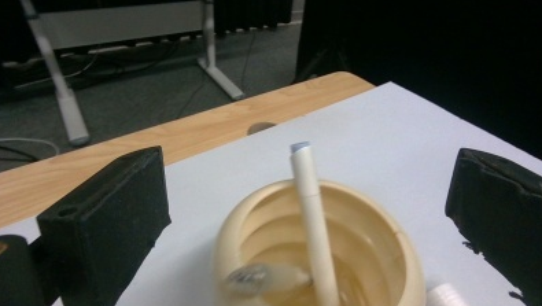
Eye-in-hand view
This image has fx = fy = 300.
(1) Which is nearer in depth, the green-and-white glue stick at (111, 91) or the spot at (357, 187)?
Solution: I can't see the green-and-white glue stick here.
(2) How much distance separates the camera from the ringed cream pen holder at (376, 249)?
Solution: approximately 16.9 centimeters
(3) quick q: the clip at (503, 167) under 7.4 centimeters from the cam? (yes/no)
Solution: I don't see any clip in this image.
